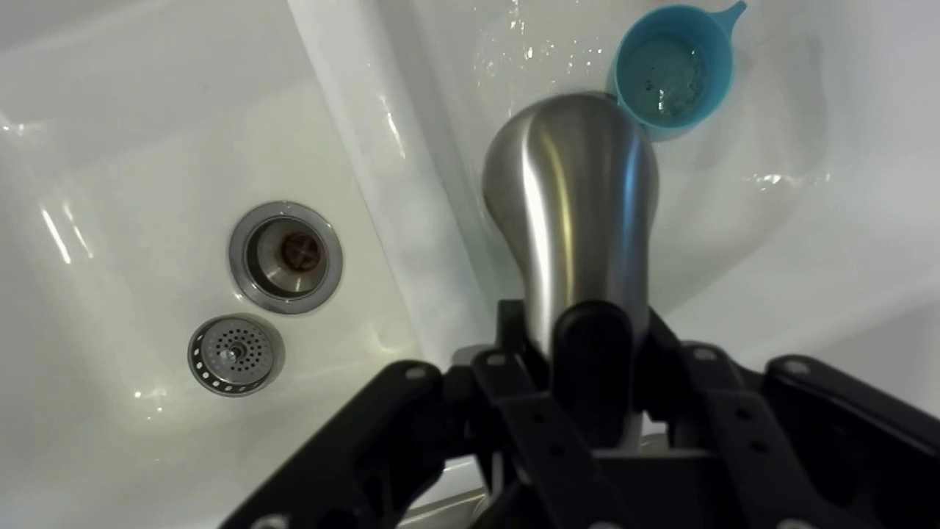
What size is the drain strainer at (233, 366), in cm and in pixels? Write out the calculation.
True size ~ 7.8 cm
Edges: (233, 316), (233, 395)
Apparent size = 395 - 316 = 79 px
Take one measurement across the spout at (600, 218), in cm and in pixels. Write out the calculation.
True size ~ 4.3 cm
Edges: (503, 235), (654, 210)
Apparent size = sqrt((654 - 503)**2 + (235 - 210)**2) = 153 px
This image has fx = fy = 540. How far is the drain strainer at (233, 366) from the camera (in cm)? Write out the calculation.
Distance from the camera = focal length * true size / apparent size = 540 * 7.8 / 79 = 53.3 cm
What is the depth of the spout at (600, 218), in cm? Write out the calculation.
Distance from the camera = focal length * true size / apparent size = 540 * 4.3 / 153 = 15.2 cm
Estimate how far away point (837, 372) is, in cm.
11.9
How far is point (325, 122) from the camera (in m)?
0.510
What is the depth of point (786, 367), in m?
0.121
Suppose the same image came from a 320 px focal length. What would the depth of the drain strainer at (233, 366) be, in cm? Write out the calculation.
Distance from the camera = focal length * true size / apparent size = 320 * 7.8 / 79 = 31.6 cm
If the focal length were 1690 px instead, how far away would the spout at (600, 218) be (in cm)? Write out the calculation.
Distance from the camera = focal length * true size / apparent size = 1690 * 4.3 / 153 = 47.5 cm
